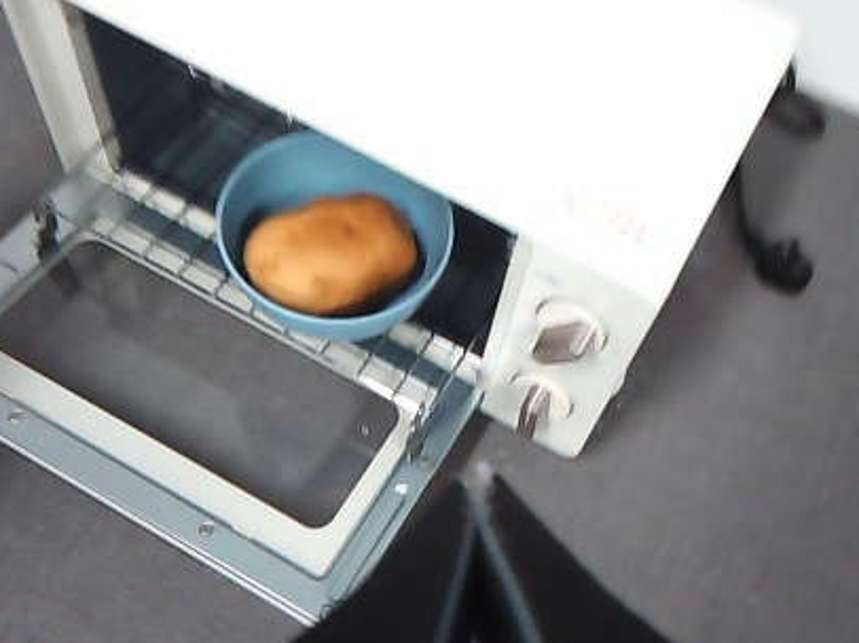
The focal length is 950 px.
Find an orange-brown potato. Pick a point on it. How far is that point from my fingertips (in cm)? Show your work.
Where the fingertips would meet: pixel (483, 500), depth ≈ 13.4 cm
Orange-brown potato: pixel (329, 252), depth ≈ 47.0 cm
Forward = object depth − fingertip depth = 47.0 − 13.4 = 33.6 cm
Right of the fingertips ≈ -7.7 cm
Down from the fingertips ≈ -5.7 cm
Distance = √(forward² + right² + down²) = √(33.6² + (-7.7)² + (-5.7)²) = 34.9 cm
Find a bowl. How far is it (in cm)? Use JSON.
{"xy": [248, 216], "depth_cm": 50.5}
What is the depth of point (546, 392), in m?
0.503
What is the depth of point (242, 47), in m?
0.441
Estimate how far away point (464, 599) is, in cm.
10.6
